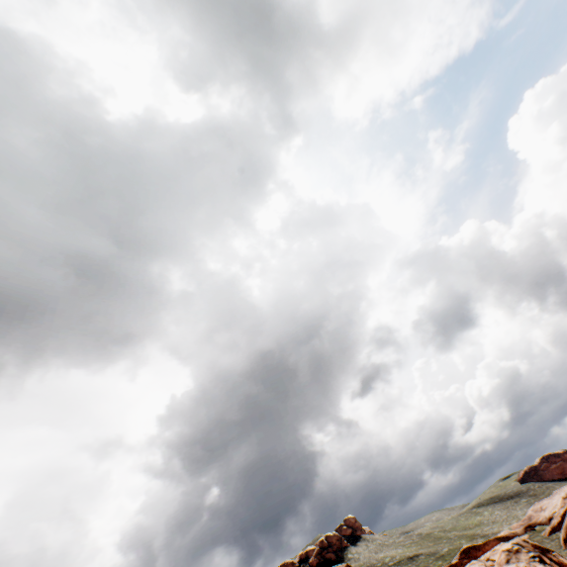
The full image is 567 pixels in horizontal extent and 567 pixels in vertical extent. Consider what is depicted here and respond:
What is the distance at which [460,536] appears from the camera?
7489cm

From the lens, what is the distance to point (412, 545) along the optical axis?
80.0 metres

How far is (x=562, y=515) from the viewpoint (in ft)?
194

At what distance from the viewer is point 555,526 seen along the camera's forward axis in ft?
192

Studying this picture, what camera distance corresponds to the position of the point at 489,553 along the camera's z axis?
56.3 m

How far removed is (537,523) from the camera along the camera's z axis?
64.9 m

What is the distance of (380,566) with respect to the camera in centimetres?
7438

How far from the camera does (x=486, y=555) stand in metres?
56.0

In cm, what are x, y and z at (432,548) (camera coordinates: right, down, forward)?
(3522, 6043, 7395)

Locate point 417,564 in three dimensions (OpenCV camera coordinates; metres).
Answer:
(29.38, 59.65, 69.06)

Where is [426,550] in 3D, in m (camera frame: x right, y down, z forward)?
(33.82, 60.83, 73.95)

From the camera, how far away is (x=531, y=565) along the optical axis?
1686 inches
